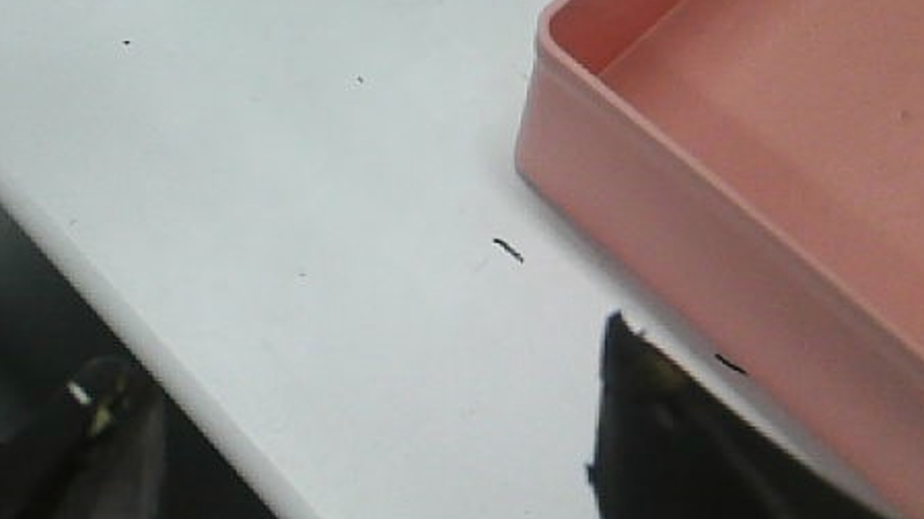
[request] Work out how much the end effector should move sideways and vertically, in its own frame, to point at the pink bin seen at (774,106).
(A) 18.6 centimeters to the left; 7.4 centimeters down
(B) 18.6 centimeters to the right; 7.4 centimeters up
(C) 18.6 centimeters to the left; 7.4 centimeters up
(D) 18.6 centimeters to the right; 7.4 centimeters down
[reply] D
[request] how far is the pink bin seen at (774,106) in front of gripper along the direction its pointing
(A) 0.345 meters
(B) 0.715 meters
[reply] A
